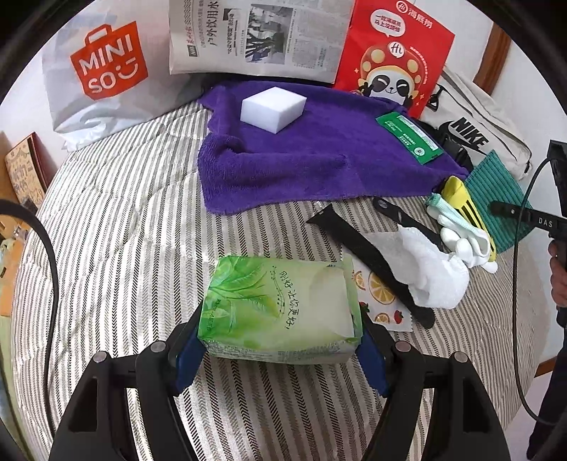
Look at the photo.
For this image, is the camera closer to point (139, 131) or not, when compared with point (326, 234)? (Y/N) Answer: N
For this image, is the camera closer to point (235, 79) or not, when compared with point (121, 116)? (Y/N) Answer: N
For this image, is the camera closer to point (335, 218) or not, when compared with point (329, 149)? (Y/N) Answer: Y
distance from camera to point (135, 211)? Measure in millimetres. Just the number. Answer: 153
